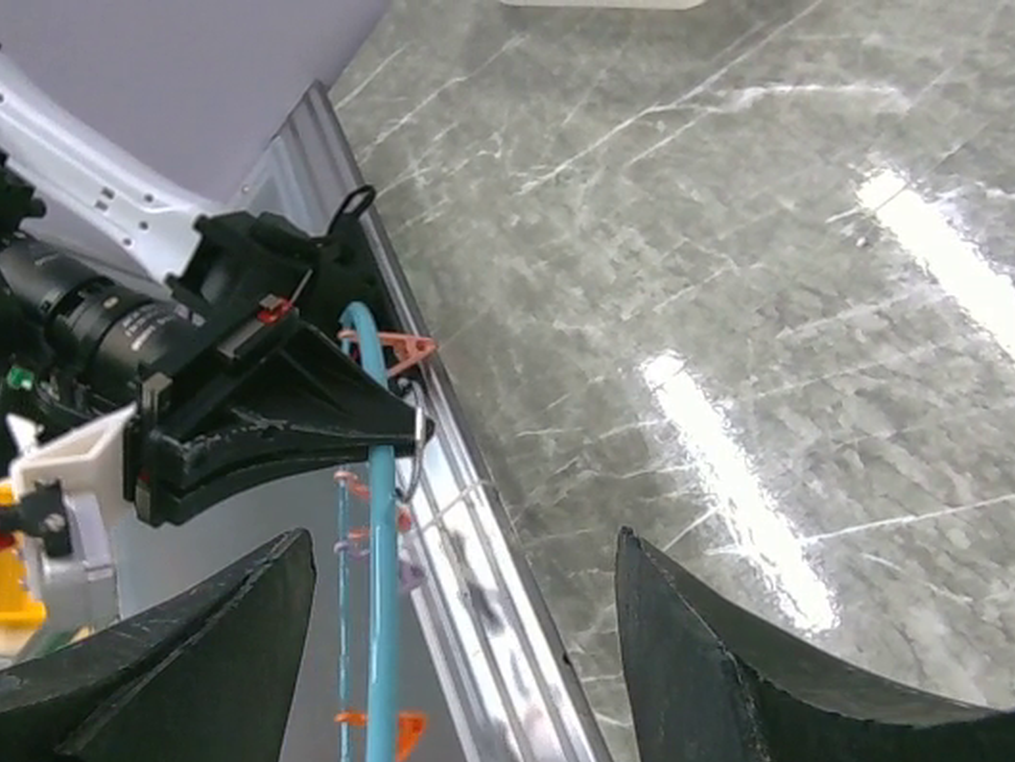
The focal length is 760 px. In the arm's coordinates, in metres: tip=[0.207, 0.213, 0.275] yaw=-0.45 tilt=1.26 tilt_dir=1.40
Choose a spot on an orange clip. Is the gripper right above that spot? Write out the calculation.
Orange clip: pixel (409, 350)
Going straight down, the gripper lands at: (863, 619)
Error right in the image ≈ -0.292 m
Error up in the image ≈ 0.213 m
Image right, in the arm's axes = (cos(yaw), sin(yaw)) = (cos(-0.45), sin(-0.45)) = (0.900, -0.435)
Image up, in the arm's axes = (-sin(yaw), cos(yaw)) = (0.435, 0.900)
Move = error right × image right + error up × image up = -0.292 × (0.900, -0.435) + 0.213 × (0.435, 0.900) = (-0.170, 0.319) m
Goal = tip + move = (0.207, 0.213) + (-0.170, 0.319) = (0.037, 0.532) m
Length of the move = √((-0.170)² + 0.319²) = 0.361 m
Lined up (within 0.02 m)? 0.361 ≥ 0.02, so no
